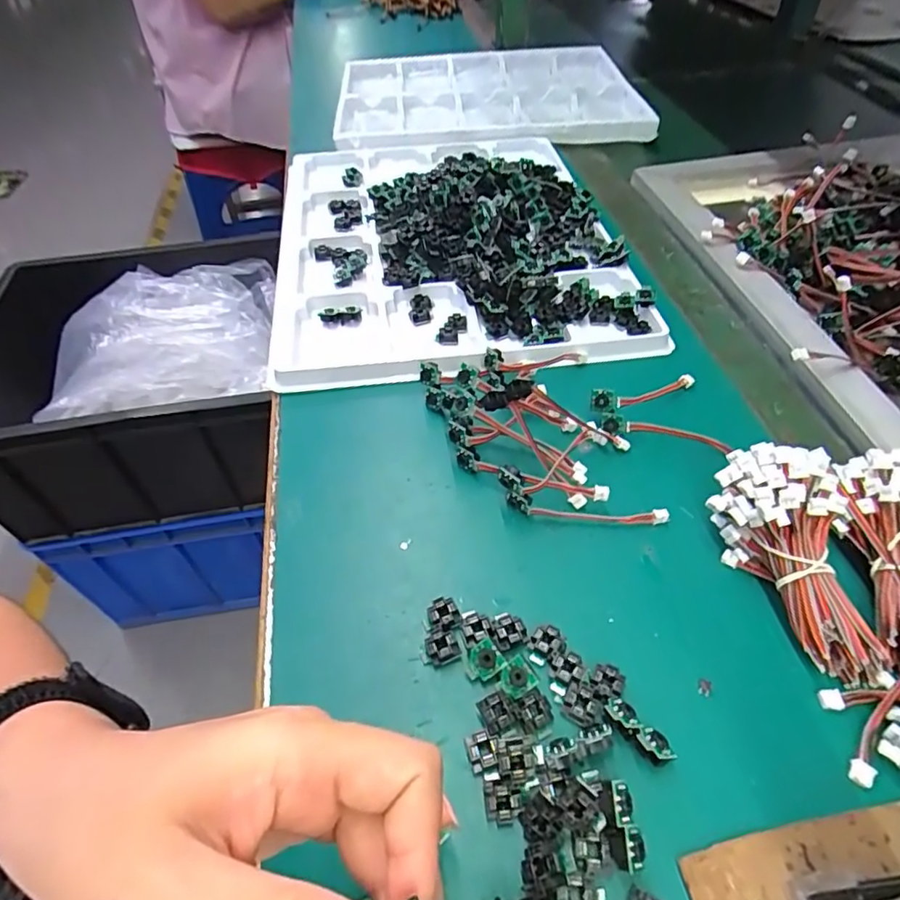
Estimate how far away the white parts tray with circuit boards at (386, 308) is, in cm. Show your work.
Edge pixels: (267, 367), (670, 331)
Actual size ≈ 35.0 cm
Size in the image = √((670 − 267)² + (367 − 331)²) = 405 px
Focal length ≈ 570 px
Depth = focal length × actual size / size in the image = 570 × 35.0 / 405 = 49.3 cm
